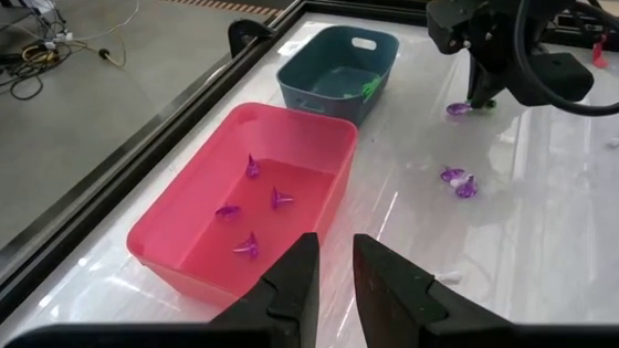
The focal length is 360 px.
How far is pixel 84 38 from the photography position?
2573 millimetres

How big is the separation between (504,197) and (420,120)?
0.131 meters

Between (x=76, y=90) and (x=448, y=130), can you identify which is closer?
(x=448, y=130)

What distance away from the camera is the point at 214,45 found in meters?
2.374

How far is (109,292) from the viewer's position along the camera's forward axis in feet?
0.972

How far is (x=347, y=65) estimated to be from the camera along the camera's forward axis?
0.496 metres

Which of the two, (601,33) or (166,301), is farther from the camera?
(601,33)

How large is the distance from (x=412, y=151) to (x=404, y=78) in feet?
0.465

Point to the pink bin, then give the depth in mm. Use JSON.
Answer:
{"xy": [186, 233], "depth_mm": 309}

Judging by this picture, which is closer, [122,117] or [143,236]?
[143,236]

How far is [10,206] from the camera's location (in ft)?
4.995

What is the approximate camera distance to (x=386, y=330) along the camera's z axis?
75 mm

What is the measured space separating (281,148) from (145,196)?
15.0cm

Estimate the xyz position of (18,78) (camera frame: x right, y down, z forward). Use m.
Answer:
(-1.852, -0.604, 2.245)

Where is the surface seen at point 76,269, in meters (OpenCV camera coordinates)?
(-0.209, 0.086, 0.313)

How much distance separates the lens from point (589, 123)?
40.5cm

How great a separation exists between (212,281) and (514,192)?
291 mm

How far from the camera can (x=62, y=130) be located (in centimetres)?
186.1
